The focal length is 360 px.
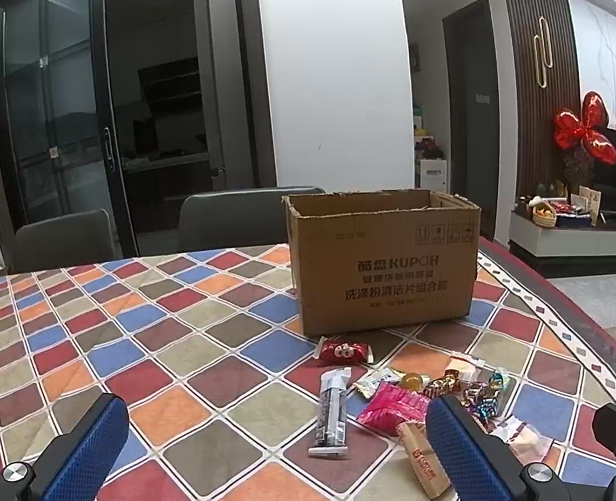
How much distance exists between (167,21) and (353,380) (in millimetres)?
3919

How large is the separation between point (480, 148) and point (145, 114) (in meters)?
3.27

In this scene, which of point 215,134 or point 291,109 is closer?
point 291,109

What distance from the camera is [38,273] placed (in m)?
0.75

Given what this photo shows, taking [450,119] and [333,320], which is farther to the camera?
[450,119]

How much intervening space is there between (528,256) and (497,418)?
2332 mm

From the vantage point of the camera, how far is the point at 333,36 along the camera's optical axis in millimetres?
1289

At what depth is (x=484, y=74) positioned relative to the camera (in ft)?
8.37

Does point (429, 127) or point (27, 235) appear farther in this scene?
point (429, 127)

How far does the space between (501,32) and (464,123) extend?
3.947 feet

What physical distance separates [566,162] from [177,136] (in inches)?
138.35

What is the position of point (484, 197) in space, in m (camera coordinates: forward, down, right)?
(2.956, -0.509, 1.582)

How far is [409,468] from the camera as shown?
0.25 metres

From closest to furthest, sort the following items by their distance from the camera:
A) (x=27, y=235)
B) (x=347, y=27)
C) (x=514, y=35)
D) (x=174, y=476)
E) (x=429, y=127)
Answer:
1. (x=174, y=476)
2. (x=27, y=235)
3. (x=347, y=27)
4. (x=514, y=35)
5. (x=429, y=127)

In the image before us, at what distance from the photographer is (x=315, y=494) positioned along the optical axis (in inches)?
9.06

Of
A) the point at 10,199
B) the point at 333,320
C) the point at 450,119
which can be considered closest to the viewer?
the point at 333,320

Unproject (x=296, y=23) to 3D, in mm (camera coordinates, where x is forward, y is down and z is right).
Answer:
(1263, -926, -24)

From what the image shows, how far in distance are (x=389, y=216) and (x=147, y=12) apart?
393.3cm

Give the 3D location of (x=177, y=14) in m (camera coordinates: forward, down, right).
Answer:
(2.963, -2.469, -1.248)

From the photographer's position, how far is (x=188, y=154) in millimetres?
3340

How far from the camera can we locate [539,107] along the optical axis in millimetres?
2075

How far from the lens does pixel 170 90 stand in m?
3.25

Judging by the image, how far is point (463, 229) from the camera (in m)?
0.41
